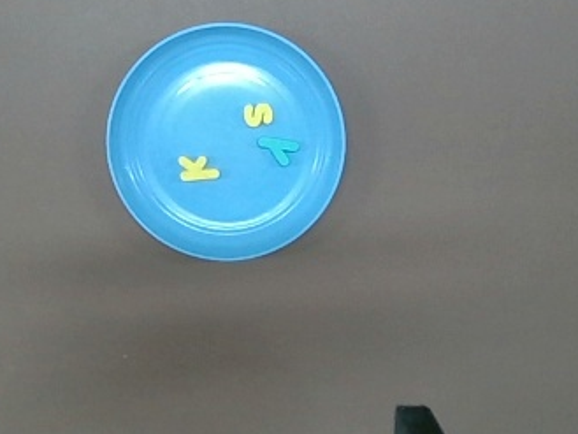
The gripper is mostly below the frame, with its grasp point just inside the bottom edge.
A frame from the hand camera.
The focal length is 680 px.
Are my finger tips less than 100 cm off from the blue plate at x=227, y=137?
yes
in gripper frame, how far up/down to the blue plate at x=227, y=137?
up by 4.8 cm
